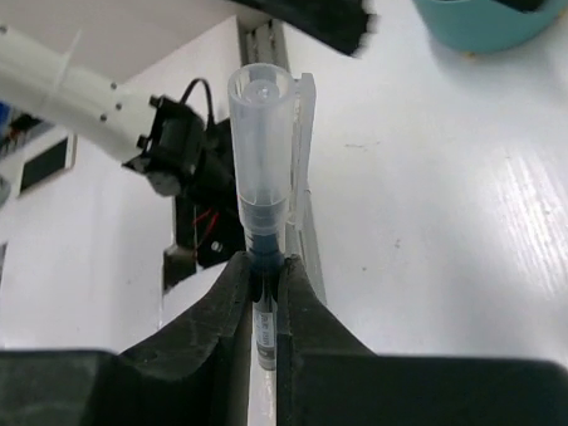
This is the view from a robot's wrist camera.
Distance of point (x=400, y=263) from the lens?
1) 46.1 centimeters
2) 67.2 centimeters
Answer: 1
Tell me if point (x=37, y=140) is nearer to the camera than 40 centimeters.
1) Yes
2) No
Answer: 2
What's the depth of point (x=187, y=313) in this frame?
1) 9.7 centimeters
2) 15.2 centimeters
Answer: 1
Camera distance of point (x=48, y=249)?
1) 77.5 centimeters
2) 111.0 centimeters
Answer: 1
